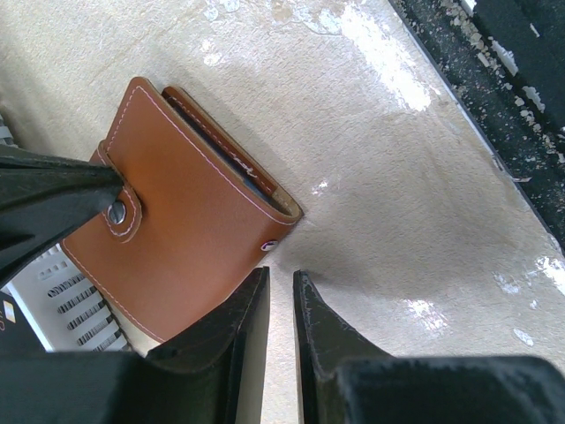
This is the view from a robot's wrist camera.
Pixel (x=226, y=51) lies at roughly 13.5cm from the camera.
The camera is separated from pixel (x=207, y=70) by 14.1cm.
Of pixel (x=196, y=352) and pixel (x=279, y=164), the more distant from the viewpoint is pixel (x=279, y=164).
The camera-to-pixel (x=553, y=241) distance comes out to 11.0cm.
